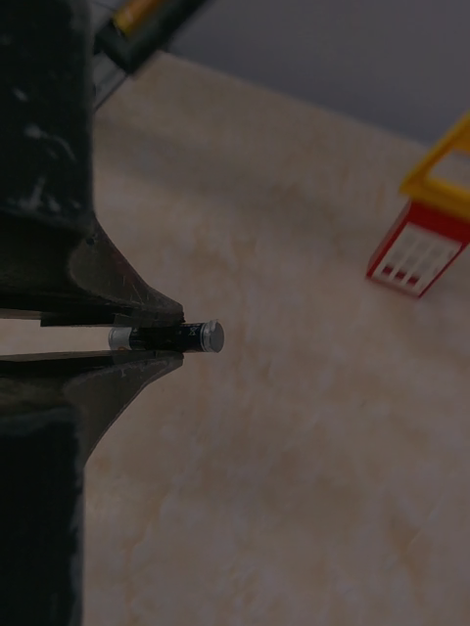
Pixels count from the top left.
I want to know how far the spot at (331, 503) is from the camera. Somewhere near 0.322 m.
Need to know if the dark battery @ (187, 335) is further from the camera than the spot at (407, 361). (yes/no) no
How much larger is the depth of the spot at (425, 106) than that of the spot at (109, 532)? Around 0.385 m deeper.
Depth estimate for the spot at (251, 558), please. 0.289 m or so.
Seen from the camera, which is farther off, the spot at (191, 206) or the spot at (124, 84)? The spot at (124, 84) lies farther out.
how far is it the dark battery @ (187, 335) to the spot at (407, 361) About 0.339 m apart.
